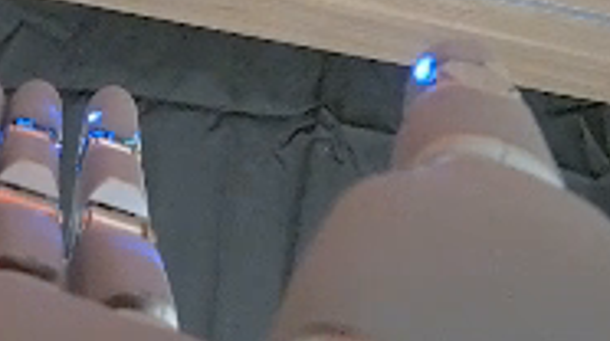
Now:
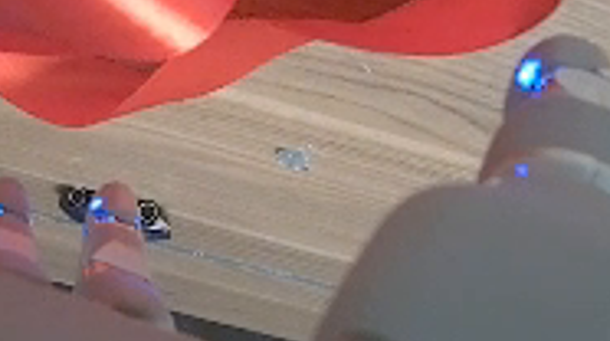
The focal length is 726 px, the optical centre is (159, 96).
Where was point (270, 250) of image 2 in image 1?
out of view
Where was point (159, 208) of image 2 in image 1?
out of view
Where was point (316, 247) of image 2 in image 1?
out of view
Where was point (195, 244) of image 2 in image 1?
out of view
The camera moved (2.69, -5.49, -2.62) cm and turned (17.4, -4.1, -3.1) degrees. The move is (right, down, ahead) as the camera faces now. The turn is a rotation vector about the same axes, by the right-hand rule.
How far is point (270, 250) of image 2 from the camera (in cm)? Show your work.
Match in image 1: out of view, so can't triangulate
Estimated depth ≈ 47.7 cm
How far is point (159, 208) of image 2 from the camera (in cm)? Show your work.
Match in image 1: out of view, so can't triangulate
Estimated depth ≈ 43.4 cm
